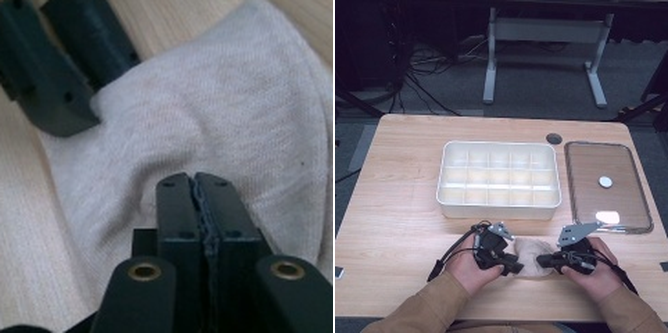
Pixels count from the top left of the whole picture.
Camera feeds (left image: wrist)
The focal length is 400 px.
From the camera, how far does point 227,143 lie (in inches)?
3.77

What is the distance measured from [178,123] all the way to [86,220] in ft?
0.111

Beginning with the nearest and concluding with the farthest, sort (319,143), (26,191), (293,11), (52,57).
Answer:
(319,143) < (52,57) < (26,191) < (293,11)

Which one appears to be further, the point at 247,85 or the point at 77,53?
the point at 77,53

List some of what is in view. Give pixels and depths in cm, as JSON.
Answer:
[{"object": "sock", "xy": [246, 116], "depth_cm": 9.6}]

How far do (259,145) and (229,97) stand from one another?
0.015 meters

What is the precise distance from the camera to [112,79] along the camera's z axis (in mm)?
132

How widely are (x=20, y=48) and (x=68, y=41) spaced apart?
2.9 centimetres

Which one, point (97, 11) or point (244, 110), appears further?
point (97, 11)

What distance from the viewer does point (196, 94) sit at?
102mm

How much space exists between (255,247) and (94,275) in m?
0.051

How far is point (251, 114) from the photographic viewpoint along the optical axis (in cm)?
9.6

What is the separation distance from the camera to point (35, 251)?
123mm

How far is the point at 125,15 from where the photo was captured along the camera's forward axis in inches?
6.61

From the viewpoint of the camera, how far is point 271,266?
6.3 cm

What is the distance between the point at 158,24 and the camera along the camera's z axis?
162 mm

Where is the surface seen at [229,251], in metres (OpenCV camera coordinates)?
(0.010, 0.014, 0.065)

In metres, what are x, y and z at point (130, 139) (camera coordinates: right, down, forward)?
(-0.009, -0.007, 0.103)
